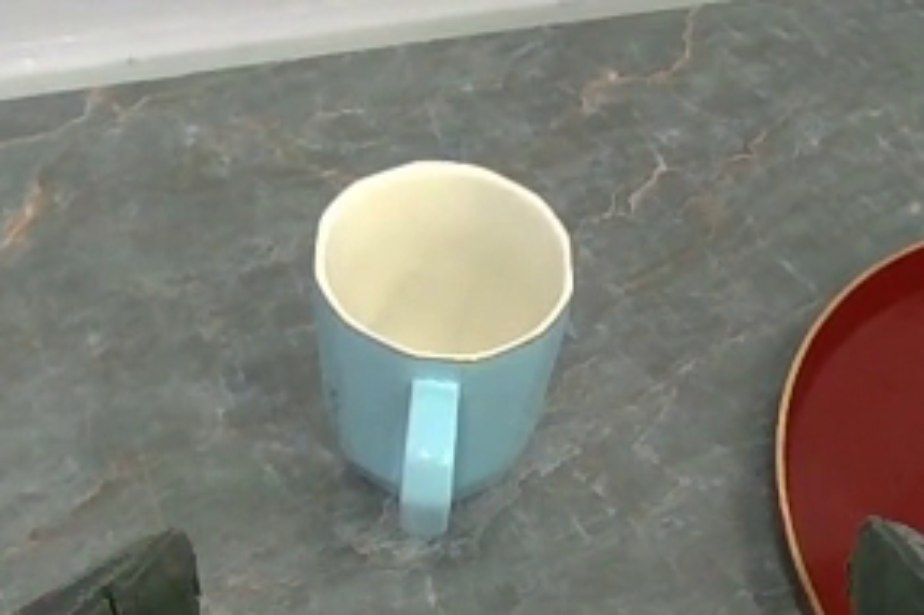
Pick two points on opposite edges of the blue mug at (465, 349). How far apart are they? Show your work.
Actual size ~ 7.6 cm
Edges: (320, 349), (558, 349)
Size in pixels = 558 - 320 = 238 px
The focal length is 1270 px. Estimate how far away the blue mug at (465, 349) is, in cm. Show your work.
Distance = focal length * actual size / size in pixels = 1270 * 7.6 / 238 = 40.6 cm
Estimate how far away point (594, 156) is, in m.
0.59
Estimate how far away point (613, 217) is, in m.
0.57
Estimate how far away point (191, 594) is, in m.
0.15
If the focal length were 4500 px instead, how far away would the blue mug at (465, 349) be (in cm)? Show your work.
Distance = focal length * actual size / size in pixels = 4500 * 7.6 / 238 = 143.7 cm
